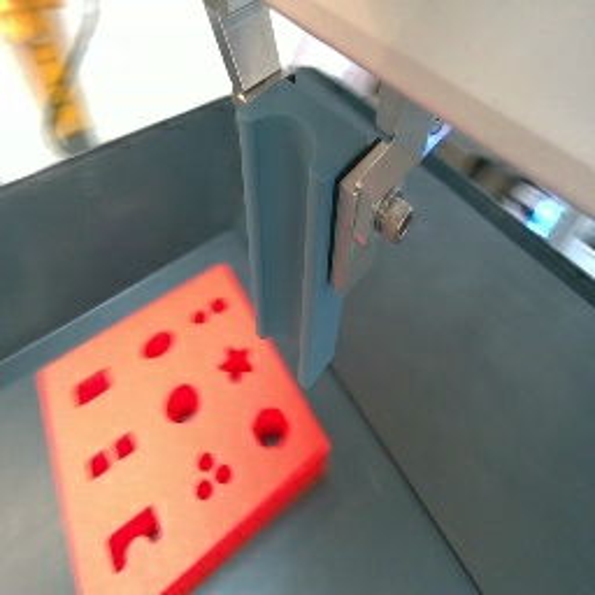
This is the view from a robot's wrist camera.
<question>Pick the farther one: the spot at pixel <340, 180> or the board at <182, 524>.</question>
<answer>the board at <182, 524></answer>
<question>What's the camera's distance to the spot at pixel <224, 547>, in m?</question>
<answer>0.328 m</answer>
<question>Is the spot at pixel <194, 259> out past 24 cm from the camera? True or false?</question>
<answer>true</answer>
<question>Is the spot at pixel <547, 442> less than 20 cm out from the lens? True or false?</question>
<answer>false</answer>
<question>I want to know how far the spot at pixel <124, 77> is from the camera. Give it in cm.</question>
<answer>50.4 cm</answer>
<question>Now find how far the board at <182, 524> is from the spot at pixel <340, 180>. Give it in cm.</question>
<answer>29.6 cm</answer>
